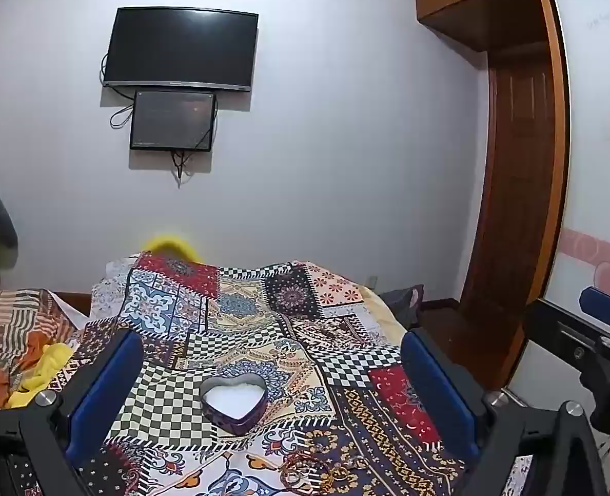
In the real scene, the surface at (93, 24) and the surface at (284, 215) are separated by 1.5 metres, point to point.
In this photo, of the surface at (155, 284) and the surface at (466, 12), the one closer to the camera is the surface at (155, 284).
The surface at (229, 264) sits 1.6 metres from the camera.
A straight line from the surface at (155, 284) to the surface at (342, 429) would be 0.6 metres long.
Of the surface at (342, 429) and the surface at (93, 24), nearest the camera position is the surface at (342, 429).
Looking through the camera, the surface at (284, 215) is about 1.7 metres away.
